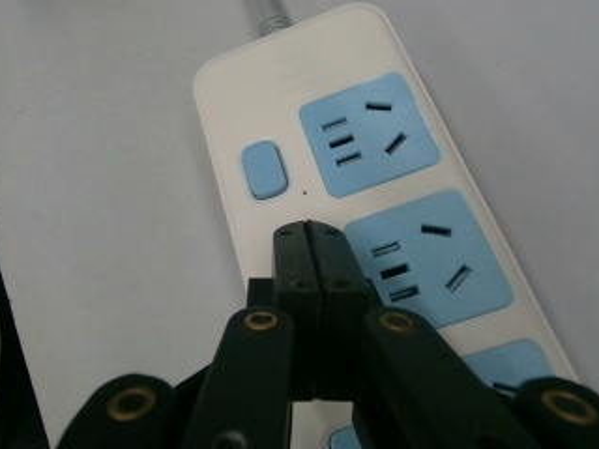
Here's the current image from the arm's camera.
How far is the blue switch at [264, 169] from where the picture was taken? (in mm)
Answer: ~125 mm
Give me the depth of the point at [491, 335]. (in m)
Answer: ~0.103 m
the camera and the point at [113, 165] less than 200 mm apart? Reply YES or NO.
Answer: YES
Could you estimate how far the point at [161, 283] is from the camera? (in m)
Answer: ~0.150 m
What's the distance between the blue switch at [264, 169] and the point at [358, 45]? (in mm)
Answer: ~52 mm
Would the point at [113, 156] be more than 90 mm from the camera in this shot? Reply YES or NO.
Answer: YES
